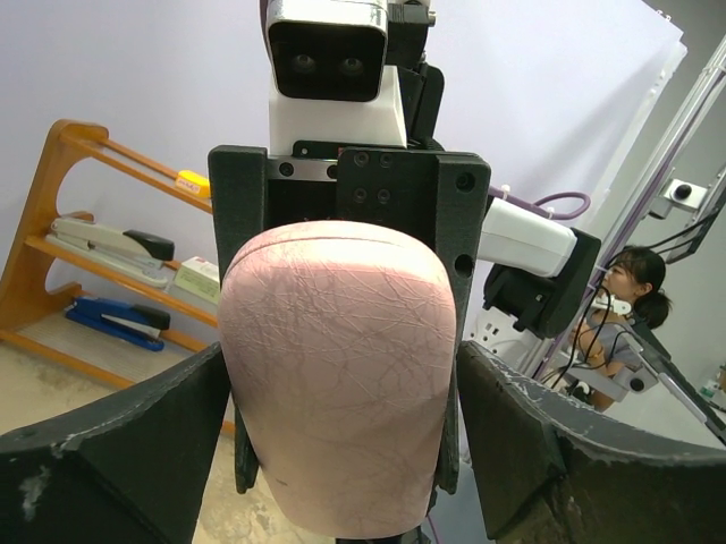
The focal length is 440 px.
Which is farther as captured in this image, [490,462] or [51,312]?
[51,312]

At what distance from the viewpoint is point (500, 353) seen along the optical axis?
0.496 meters

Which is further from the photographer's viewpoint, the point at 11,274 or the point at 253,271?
the point at 11,274

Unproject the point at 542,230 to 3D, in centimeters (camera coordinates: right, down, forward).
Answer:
(16.5, -4.3, 41.7)

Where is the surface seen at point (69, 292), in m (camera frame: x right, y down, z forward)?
(-0.465, 0.027, 0.679)

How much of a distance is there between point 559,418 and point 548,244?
1.271 feet

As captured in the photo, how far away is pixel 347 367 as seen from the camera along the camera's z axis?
11.0 centimetres

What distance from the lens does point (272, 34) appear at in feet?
0.481

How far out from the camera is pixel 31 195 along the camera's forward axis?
518mm

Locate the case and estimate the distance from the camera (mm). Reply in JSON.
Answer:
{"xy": [336, 375], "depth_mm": 111}

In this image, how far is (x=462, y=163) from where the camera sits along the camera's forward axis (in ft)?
0.551

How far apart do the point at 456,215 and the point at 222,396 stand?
0.108 meters

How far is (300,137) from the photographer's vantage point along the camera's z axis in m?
0.183

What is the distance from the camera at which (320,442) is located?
0.404 feet

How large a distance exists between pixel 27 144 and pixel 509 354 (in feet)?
2.557

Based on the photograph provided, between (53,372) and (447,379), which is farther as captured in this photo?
(53,372)

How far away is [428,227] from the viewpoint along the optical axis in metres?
0.186

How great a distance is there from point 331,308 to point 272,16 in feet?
0.334
